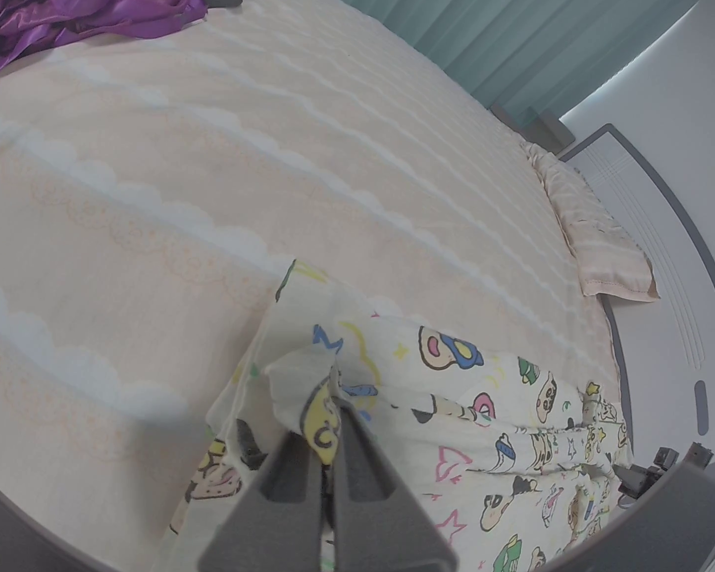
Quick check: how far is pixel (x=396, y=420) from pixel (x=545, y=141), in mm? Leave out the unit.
1702

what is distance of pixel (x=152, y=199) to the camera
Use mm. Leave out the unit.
93

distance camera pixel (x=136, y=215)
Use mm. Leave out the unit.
87

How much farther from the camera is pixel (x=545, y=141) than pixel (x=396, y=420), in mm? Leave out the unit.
1033

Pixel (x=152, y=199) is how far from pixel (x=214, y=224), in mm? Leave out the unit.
33

